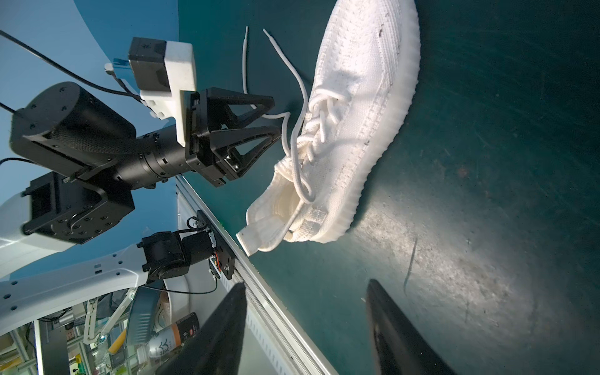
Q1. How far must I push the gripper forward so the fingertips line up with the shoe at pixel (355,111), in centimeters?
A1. 11.7 cm along the approach axis.

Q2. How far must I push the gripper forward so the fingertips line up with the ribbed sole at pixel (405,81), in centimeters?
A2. 11.2 cm along the approach axis.

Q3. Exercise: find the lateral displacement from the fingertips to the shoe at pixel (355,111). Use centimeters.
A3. From here, 4.6 cm right.

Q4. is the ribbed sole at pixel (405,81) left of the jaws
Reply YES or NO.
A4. NO

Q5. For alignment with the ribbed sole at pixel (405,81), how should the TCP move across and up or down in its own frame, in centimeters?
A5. Shift 8.1 cm right and 7.4 cm up.

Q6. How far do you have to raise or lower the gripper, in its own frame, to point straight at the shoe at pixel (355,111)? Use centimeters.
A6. Move the gripper 5.1 cm up.

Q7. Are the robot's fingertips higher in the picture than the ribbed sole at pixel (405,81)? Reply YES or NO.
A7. NO.

